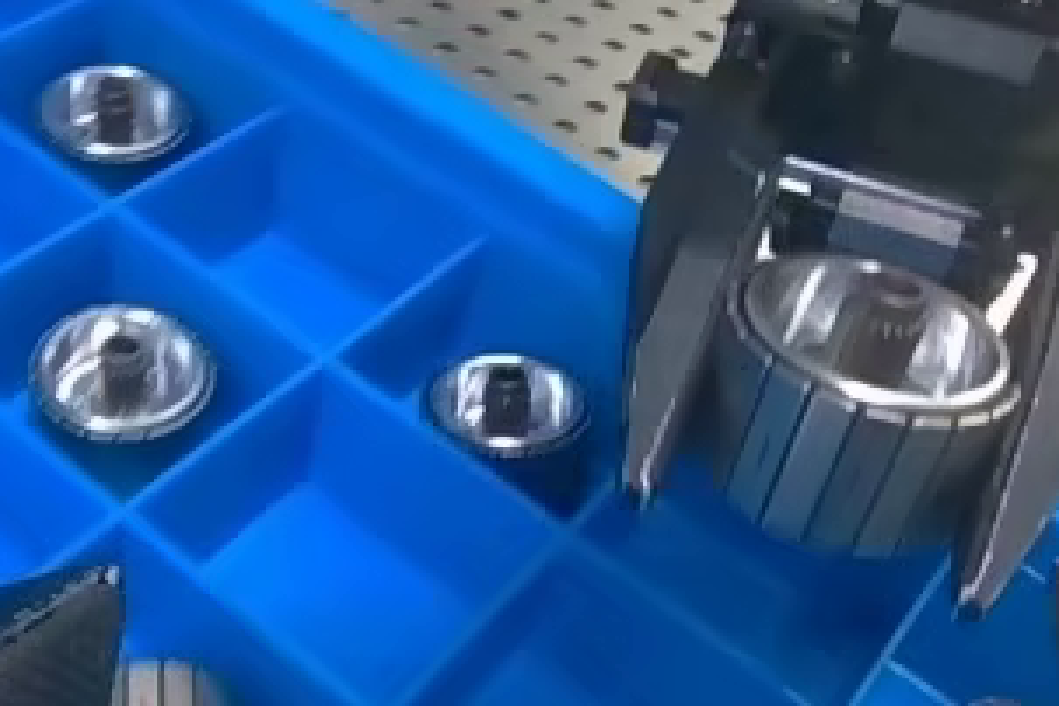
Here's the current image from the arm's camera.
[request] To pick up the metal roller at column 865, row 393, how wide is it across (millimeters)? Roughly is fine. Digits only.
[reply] 36
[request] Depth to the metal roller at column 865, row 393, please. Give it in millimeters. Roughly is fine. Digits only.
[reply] 165
